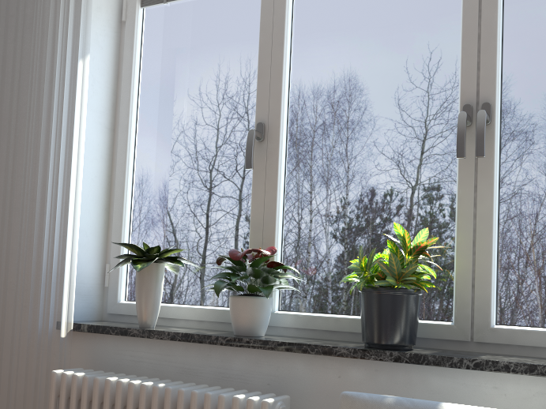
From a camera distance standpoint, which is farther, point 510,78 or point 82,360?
point 82,360

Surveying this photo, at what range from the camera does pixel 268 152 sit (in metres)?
2.59

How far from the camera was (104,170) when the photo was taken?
2919mm

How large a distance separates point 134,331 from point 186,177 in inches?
26.3

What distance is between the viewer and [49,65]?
9.08 ft

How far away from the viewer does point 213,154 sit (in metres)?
2.75

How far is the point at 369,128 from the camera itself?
8.05ft

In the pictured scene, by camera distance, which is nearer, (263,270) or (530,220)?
(530,220)

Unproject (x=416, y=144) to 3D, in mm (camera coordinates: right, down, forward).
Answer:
(480, -201, 2365)

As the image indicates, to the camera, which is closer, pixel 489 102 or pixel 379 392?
pixel 379 392

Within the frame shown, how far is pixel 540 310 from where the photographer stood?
2.11m

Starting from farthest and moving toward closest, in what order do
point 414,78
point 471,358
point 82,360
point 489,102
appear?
point 82,360
point 414,78
point 489,102
point 471,358

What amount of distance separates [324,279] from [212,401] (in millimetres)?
618

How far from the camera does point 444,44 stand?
2.37 meters

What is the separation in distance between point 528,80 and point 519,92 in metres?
0.04

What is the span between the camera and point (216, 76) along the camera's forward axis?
9.18 feet

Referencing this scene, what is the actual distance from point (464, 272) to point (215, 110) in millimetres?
1165

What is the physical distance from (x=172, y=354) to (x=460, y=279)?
1004 mm

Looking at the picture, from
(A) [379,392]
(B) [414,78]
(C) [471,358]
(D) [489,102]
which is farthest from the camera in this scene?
(B) [414,78]

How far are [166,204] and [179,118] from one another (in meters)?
0.35

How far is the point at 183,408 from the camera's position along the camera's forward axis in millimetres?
2114

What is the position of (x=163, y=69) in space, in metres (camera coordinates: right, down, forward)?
(-0.45, -0.56, 2.93)

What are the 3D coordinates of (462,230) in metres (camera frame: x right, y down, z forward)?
(0.60, 0.08, 2.21)
